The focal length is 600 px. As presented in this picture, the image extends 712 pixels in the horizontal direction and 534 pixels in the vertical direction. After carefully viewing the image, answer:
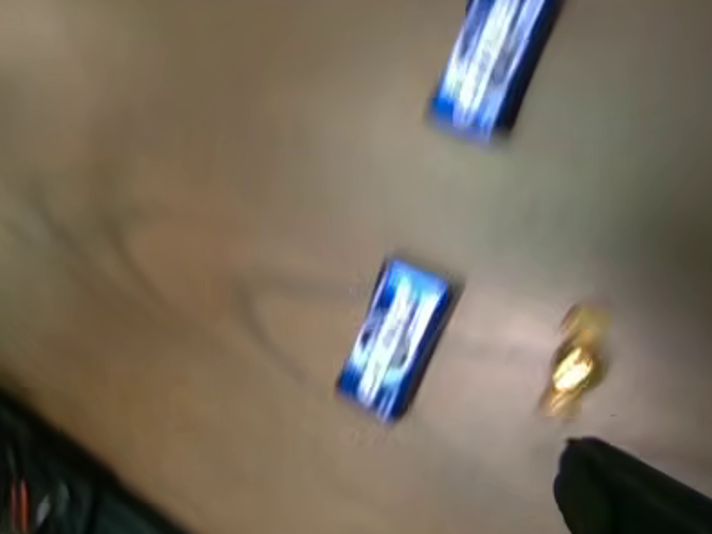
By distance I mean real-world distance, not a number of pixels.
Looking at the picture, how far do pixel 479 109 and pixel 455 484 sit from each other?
19.3 centimetres

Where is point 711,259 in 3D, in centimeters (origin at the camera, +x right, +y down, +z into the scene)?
(15.2, -0.3, 27.4)

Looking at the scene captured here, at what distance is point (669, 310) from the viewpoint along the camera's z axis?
28.1cm

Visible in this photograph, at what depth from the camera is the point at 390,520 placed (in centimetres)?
33.9

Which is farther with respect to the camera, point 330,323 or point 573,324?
point 330,323

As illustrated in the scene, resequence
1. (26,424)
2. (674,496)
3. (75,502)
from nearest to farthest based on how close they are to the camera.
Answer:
(674,496), (75,502), (26,424)

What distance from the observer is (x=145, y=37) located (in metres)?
0.381

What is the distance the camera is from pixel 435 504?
0.329m

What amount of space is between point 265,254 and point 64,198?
180 millimetres

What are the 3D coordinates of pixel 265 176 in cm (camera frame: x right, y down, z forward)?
(-5.5, -5.5, 35.4)

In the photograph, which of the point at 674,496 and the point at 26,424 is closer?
the point at 674,496

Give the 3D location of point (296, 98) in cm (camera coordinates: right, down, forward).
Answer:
(-3.6, -9.8, 34.2)

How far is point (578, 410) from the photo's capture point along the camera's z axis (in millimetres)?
298

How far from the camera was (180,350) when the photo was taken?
38.8cm

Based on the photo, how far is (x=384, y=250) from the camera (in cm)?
32.8

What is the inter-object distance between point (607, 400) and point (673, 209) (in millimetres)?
92

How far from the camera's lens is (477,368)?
31.5 centimetres

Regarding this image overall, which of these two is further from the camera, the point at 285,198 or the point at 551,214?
the point at 285,198

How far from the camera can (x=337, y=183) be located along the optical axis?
337 millimetres

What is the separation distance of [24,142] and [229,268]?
21.4cm

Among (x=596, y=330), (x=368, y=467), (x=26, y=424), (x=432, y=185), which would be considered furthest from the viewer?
(x=26, y=424)

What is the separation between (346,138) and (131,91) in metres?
0.166

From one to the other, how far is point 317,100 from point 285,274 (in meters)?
0.103
